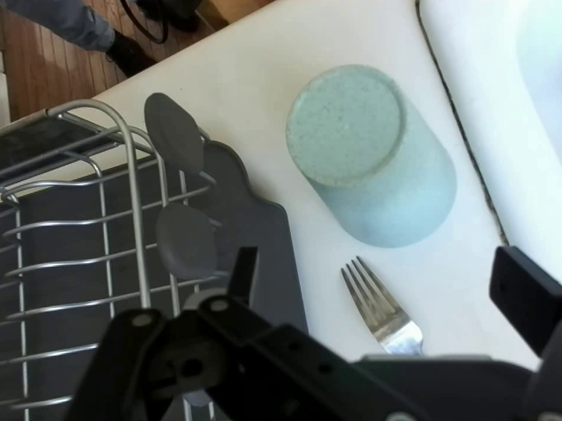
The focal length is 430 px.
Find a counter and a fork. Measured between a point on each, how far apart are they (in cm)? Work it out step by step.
Counter: pixel (251, 86), depth ~ 35.4 cm
Fork: pixel (384, 312), depth ~ 29.3 cm
Offset in the image plane ~ 19.7 cm
Depth offset = 35.4 - 29.3 = 6.1 cm
Total distance = sqrt(offset in the image plane**2 + depth offset**2) = sqrt(19.7**2 + 6.1**2) = 20.6 cm
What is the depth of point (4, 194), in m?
0.35
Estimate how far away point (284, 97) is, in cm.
34.3
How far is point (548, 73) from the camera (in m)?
0.41
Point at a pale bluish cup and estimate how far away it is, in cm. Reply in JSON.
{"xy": [351, 127], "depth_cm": 17.1}
